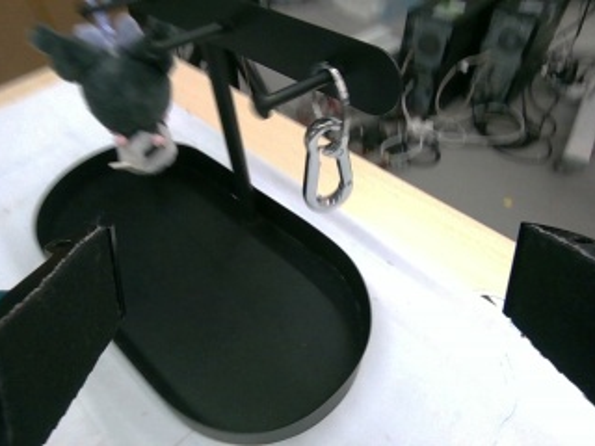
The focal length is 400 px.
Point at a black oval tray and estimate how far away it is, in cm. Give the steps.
Position in the image: (246, 329)
Edge pixels: (131, 360), (282, 209)
Size in the image = sqrt((282 - 131)^2 + (360 - 209)^2) = 214 px
Real size ≈ 15.4 cm
Distance from the camera = focal length * real size / size in the image = 400 * 15.4 / 214 = 28.8 cm
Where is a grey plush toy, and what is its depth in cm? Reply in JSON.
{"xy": [108, 60], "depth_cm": 28.1}
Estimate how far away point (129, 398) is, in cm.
25.7
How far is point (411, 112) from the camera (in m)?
1.48
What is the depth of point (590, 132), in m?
1.27
